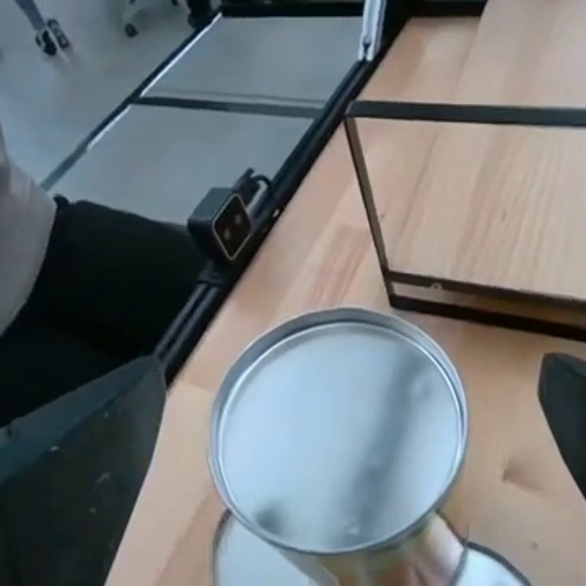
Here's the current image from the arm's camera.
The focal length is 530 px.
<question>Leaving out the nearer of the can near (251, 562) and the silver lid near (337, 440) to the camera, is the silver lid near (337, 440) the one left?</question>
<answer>no</answer>
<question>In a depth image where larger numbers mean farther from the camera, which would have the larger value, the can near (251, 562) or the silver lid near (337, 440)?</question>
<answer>the can</answer>
